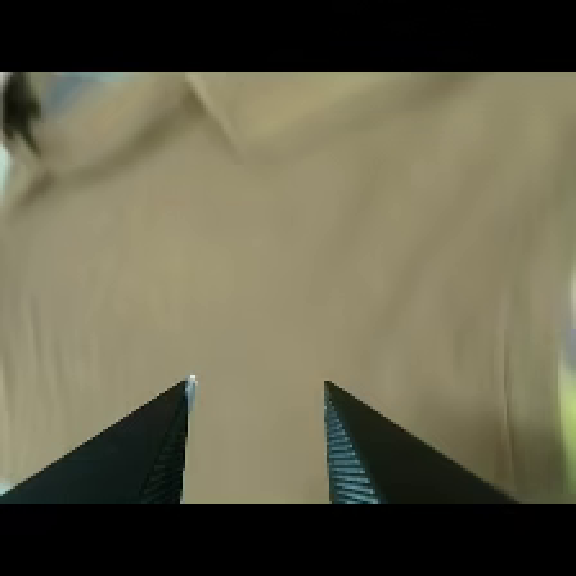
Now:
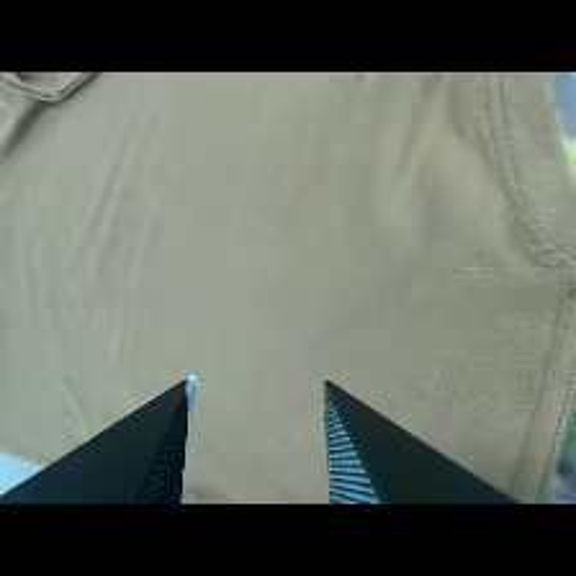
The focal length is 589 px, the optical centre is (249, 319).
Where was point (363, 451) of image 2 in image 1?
on the gripper
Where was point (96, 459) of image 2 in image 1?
on the gripper
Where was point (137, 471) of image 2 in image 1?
on the gripper
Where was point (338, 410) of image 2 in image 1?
on the gripper
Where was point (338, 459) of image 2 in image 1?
on the gripper
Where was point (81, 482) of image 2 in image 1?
on the gripper
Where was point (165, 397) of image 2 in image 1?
on the gripper
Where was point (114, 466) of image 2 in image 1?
on the gripper
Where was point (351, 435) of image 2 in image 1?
on the gripper
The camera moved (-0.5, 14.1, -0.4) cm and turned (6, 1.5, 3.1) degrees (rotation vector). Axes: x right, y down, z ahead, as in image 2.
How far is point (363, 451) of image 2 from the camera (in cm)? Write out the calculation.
In image 1: it moves with the camera, so can't triangulate
Depth by eye ≈ 12.5 cm
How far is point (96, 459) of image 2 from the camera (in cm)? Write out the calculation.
In image 1: it moves with the camera, so can't triangulate
Depth by eye ≈ 11.4 cm
